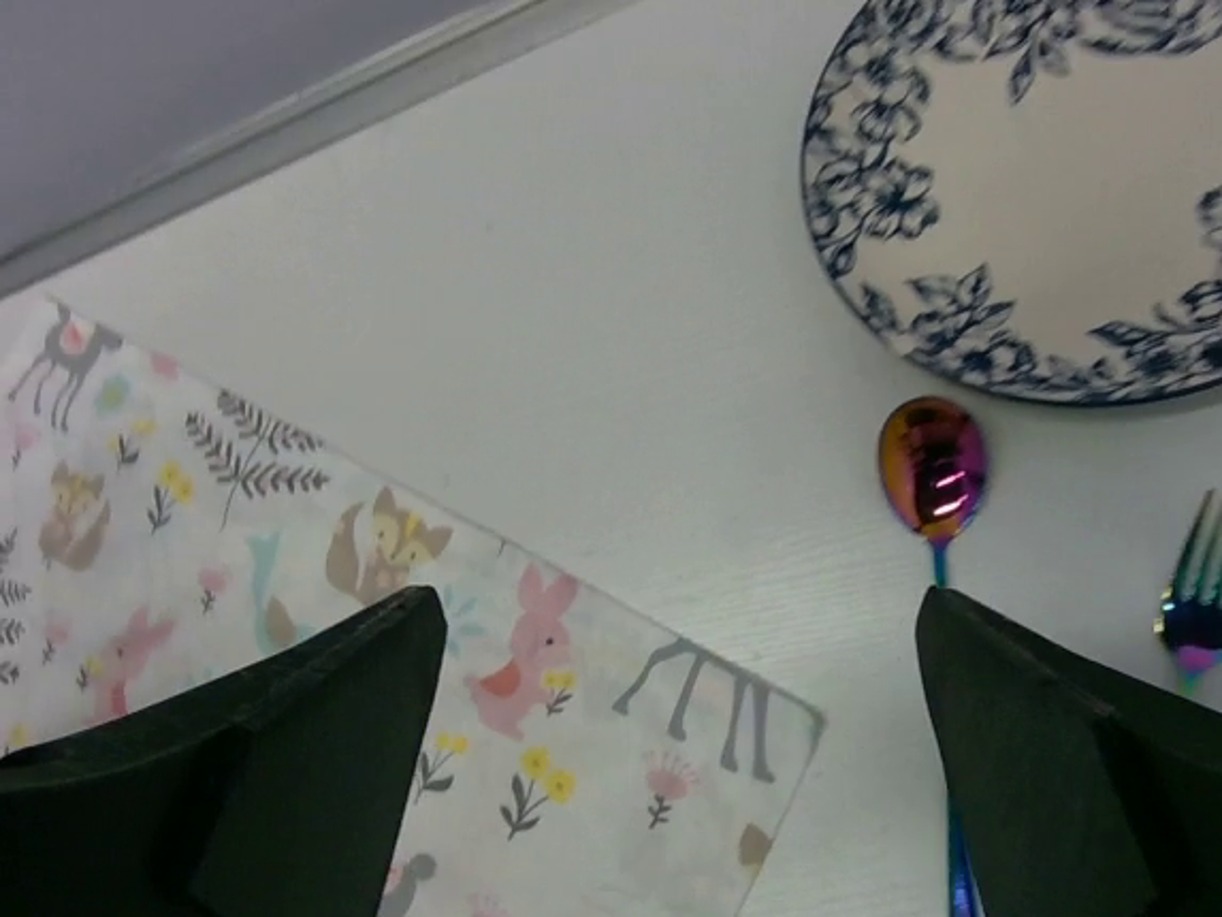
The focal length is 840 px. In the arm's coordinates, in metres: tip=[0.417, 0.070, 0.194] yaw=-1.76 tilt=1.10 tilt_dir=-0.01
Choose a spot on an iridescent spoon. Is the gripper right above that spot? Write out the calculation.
Iridescent spoon: at (930, 448)
Spot straight below the gripper: (848, 637)
Error right in the picture ≈ 0.036 m
Error up in the picture ≈ 0.065 m
Picture right, in the arm's axes = (cos(yaw), sin(yaw)) = (cos(-1.76), sin(-1.76)) = (-0.188, -0.982)
Picture up, in the arm's axes = (-sin(yaw), cos(yaw)) = (0.982, -0.188)
Move = error right × picture right + error up × picture up = 0.036 × (-0.188, -0.982) + 0.065 × (0.982, -0.188) = (0.057, -0.048) m
New position = tip + move = (0.417, 0.070) + (0.057, -0.048) = (0.474, 0.022) m
Length of the move = √(0.057² + (-0.048)²) = 0.075 m
Lined up (within 0.02 m)? 0.075 ≥ 0.02, so no
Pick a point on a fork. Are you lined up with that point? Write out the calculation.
Fork: at (1206, 596)
Spot straight below the gripper: (848, 637)
Error right in the picture ≈ 0.121 m
Error up in the picture ≈ 0.011 m
Picture right, in the arm's axes = (cos(yaw), sin(yaw)) = (cos(-1.76), sin(-1.76)) = (-0.188, -0.982)
Picture up, in the arm's axes = (-sin(yaw), cos(yaw)) = (0.982, -0.188)
Move = error right × picture right + error up × picture up = 0.121 × (-0.188, -0.982) + 0.011 × (0.982, -0.188) = (-0.012, -0.121) m
New position = tip + move = (0.417, 0.070) + (-0.012, -0.121) = (0.405, -0.051) m
Length of the move = √((-0.012)² + (-0.121)²) = 0.122 m
Lined up (within 0.02 m)? 0.122 ≥ 0.02, so no
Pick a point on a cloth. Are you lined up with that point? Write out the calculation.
Cloth: at (608, 773)
Spot straight below the gripper: (848, 637)
Error right in the picture ≈ -0.100 m
Error up in the picture ≈ -0.054 m
Picture right, in the arm's axes = (cos(yaw), sin(yaw)) = (cos(-1.76), sin(-1.76)) = (-0.188, -0.982)
Picture up, in the arm's axes = (-sin(yaw), cos(yaw)) = (0.982, -0.188)
Move = error right × picture right + error up × picture up = -0.100 × (-0.188, -0.982) + (-0.054) × (0.982, -0.188) = (-0.034, 0.108) m
New position = tip + move = (0.417, 0.070) + (-0.034, 0.108) = (0.383, 0.178) m
Length of the move = √((-0.034)² + 0.108²) = 0.113 m
Lined up (within 0.02 m)? 0.113 ≥ 0.02, so no
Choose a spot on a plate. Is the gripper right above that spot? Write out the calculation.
Plate: at (1082, 186)
Spot straight below the gripper: (848, 637)
Error right in the picture ≈ 0.098 m
Error up in the picture ≈ 0.169 m
Picture right, in the arm's axes = (cos(yaw), sin(yaw)) = (cos(-1.76), sin(-1.76)) = (-0.188, -0.982)
Picture up, in the arm's axes = (-sin(yaw), cos(yaw)) = (0.982, -0.188)
Move = error right × picture right + error up × picture up = 0.098 × (-0.188, -0.982) + 0.169 × (0.982, -0.188) = (0.148, -0.128) m
New position = tip + move = (0.417, 0.070) + (0.148, -0.128) = (0.565, -0.058) m
Length of the move = √(0.148² + (-0.128)²) = 0.196 m
Lined up (within 0.02 m)? 0.196 ≥ 0.02, so no
